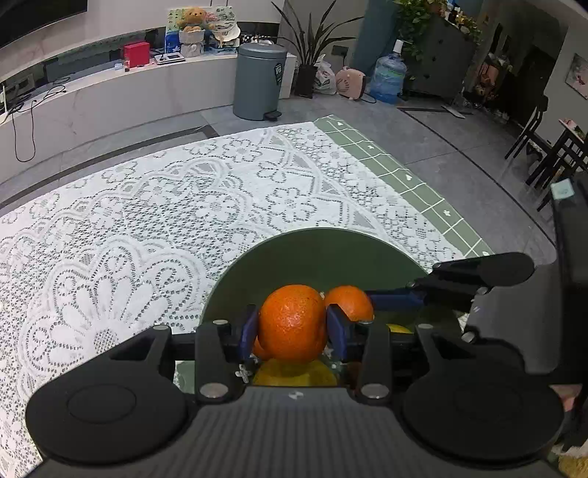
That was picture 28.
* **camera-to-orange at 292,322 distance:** 5.3 inches
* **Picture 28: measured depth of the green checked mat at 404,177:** 18.1 inches
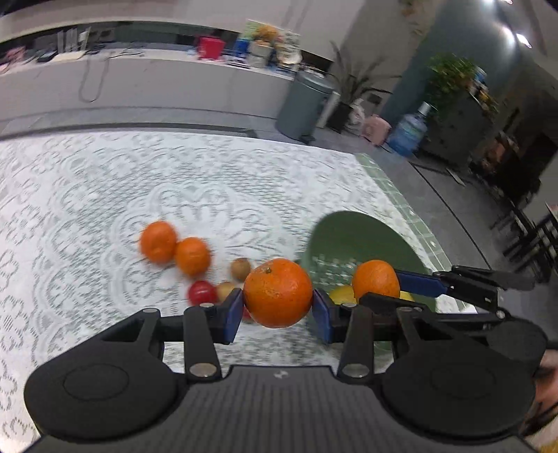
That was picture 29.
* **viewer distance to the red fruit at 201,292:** 9.9 inches
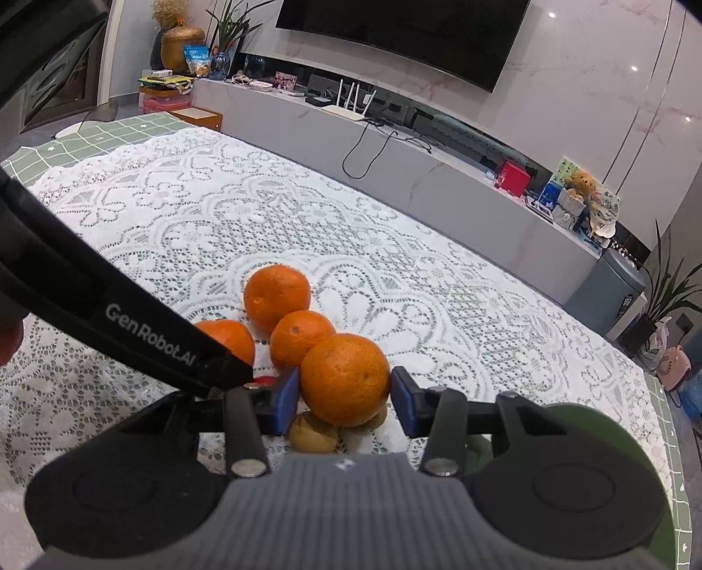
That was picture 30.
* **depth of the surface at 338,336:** 5.8 inches
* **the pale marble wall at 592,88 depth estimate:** 38.3 inches
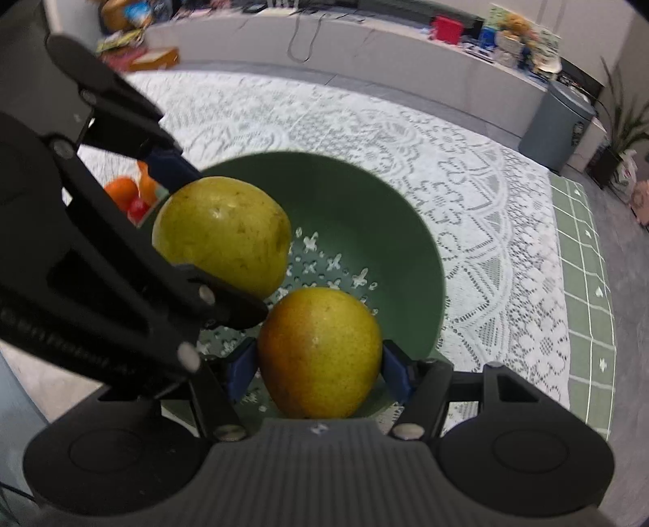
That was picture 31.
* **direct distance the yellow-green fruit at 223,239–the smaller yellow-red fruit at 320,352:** 2.2 inches
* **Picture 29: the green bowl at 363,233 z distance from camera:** 14.2 inches
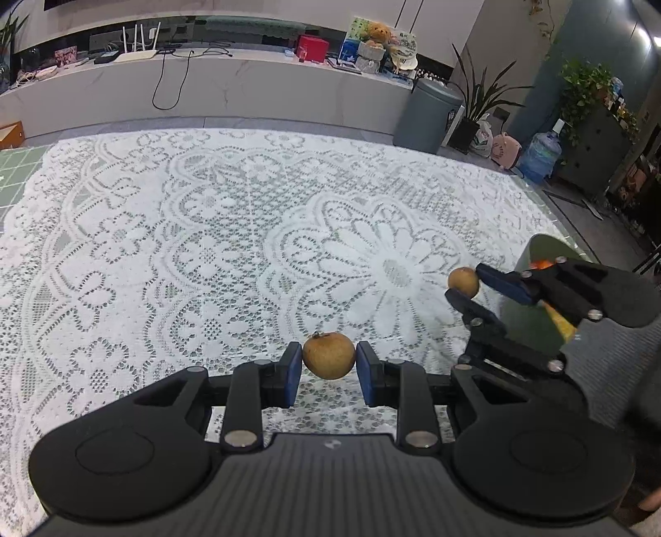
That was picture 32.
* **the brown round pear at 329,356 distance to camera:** 5.6 inches
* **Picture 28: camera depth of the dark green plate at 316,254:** 9.2 inches
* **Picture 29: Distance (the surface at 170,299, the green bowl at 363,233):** 10.6 inches
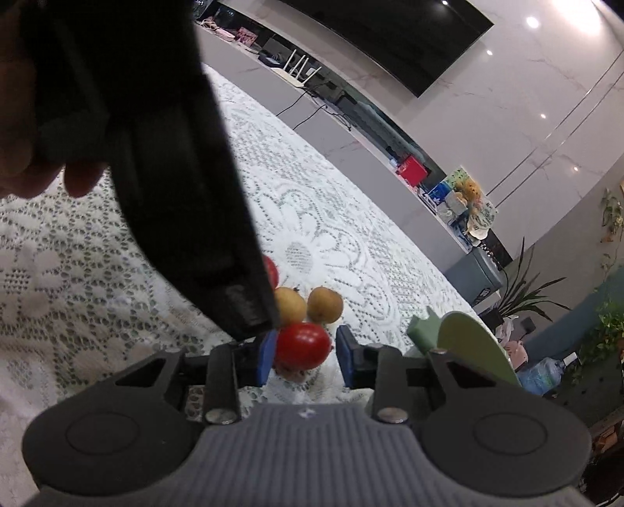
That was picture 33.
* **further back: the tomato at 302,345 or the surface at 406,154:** the surface at 406,154
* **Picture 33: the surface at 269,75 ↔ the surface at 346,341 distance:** 62.4 inches
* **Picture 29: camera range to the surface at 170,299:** 10.1 inches
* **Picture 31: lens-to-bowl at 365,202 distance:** 8.3 inches
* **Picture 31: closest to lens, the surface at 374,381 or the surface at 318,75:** the surface at 374,381
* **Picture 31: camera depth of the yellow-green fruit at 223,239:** 4.4 inches
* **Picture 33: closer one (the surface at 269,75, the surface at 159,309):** the surface at 159,309
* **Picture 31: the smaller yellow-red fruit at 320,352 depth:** 4.4 inches
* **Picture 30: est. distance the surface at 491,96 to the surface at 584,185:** 24.0 inches
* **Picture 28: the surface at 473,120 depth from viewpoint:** 102.2 inches
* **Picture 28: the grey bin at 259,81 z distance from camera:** 46.1 inches
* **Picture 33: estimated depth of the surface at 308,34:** 52.8 inches
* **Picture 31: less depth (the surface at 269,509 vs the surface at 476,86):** the surface at 269,509
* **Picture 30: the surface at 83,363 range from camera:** 6.1 inches
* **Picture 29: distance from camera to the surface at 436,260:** 19.7 inches
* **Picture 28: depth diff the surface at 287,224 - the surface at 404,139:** -48.8 inches
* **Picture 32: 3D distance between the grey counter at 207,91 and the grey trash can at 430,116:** 41.5 inches
